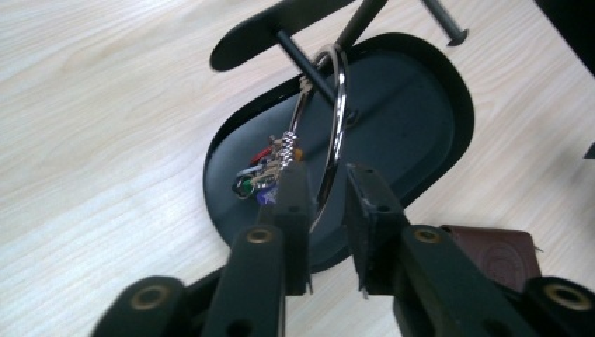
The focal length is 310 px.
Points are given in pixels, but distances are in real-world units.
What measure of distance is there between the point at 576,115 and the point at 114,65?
1.799ft

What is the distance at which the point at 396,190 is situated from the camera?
1.002ft

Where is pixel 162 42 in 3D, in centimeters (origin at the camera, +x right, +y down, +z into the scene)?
(-12.6, -11.7, 28.2)

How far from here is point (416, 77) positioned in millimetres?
344

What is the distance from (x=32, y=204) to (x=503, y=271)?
404mm

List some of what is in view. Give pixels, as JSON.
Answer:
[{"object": "large silver key ring", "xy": [340, 106]}]

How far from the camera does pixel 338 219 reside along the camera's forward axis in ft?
0.933

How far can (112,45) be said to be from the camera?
0.887 ft

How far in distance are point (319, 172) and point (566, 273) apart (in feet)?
0.999

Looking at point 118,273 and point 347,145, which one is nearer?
point 118,273

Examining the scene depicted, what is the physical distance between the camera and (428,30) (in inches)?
14.46

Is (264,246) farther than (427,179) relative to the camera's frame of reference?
No

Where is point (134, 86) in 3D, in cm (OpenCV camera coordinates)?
(-14.4, -7.3, 26.7)

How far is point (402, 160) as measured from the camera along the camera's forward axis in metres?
0.314

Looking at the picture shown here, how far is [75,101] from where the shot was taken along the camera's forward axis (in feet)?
0.827

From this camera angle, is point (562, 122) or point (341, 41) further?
point (562, 122)

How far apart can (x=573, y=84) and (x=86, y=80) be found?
0.581 m

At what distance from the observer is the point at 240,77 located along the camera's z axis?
0.966 ft
